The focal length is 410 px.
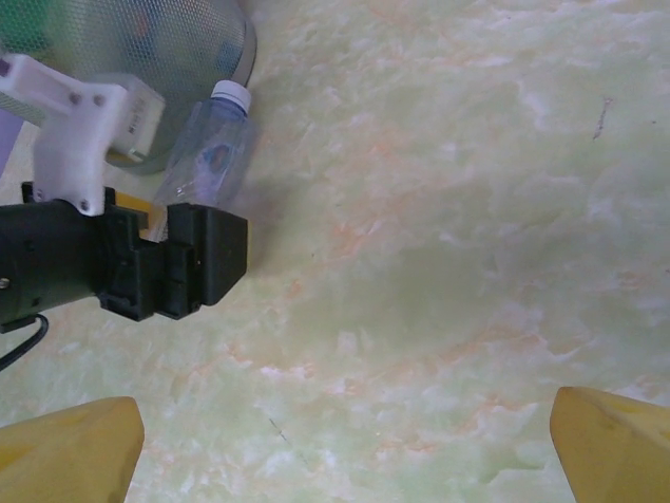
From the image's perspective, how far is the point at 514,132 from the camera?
0.822 feet

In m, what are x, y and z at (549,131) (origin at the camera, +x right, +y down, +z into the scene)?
(0.127, -0.071, 0.240)

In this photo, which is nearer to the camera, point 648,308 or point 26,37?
point 648,308

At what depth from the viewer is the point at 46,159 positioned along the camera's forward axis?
21.7 centimetres

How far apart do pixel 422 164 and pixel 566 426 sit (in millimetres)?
210

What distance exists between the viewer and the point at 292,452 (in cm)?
24.5

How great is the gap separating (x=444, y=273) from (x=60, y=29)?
296 mm

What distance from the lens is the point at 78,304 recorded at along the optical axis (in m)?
0.399

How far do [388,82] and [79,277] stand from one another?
0.805ft

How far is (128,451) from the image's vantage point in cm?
9.0

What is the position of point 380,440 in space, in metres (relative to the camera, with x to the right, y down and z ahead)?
(0.025, 0.103, 0.224)

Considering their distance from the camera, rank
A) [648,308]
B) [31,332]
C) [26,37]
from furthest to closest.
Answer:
1. [31,332]
2. [26,37]
3. [648,308]

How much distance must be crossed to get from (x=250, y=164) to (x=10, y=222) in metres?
0.197

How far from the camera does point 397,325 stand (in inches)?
9.55

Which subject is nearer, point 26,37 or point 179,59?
point 26,37

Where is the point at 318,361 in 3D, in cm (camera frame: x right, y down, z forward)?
(-1.1, 6.9, 25.8)

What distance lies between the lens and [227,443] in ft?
0.879

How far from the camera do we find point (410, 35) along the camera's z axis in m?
0.319

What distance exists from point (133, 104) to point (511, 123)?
0.221 metres

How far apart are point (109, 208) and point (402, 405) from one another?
19.1 centimetres

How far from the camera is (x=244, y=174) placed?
1.154 feet

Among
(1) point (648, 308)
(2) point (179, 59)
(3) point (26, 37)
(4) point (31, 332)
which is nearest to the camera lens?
(1) point (648, 308)

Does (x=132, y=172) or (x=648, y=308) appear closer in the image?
(x=648, y=308)
